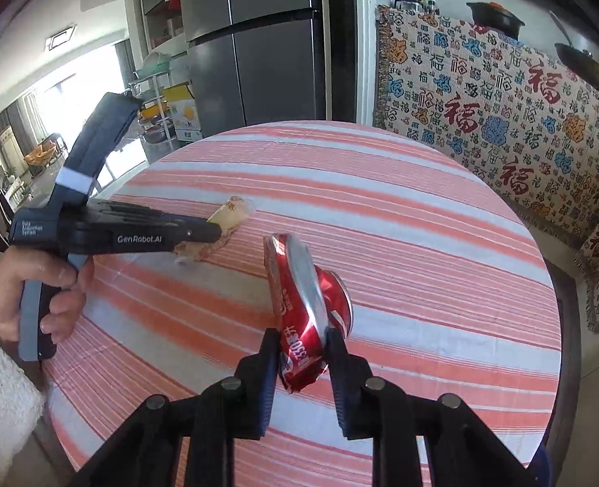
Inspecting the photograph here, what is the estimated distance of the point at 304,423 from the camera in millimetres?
115

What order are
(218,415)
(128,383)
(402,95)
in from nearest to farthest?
(218,415) → (128,383) → (402,95)

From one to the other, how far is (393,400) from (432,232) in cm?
20.2

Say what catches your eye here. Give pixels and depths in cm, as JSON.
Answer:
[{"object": "grey fridge", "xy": [257, 58], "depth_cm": 83.0}, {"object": "crushed red drink can", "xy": [306, 297], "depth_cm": 11.1}]

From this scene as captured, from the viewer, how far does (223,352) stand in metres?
0.147

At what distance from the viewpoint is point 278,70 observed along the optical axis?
2.700 ft

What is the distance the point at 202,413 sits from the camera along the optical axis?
0.185 ft

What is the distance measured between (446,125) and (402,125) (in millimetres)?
157

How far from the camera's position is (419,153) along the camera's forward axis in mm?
365

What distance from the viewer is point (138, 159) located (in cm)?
206.5

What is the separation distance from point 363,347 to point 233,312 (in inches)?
3.62

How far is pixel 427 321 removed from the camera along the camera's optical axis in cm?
15.8

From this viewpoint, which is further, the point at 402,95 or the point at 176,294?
the point at 402,95

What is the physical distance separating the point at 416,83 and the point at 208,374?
883 millimetres

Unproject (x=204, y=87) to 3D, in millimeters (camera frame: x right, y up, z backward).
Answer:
(-500, 844, -1095)

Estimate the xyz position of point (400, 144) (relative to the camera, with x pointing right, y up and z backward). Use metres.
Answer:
(0.171, 0.174, -0.387)

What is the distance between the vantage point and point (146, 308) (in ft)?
0.561

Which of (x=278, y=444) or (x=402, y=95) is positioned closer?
(x=278, y=444)
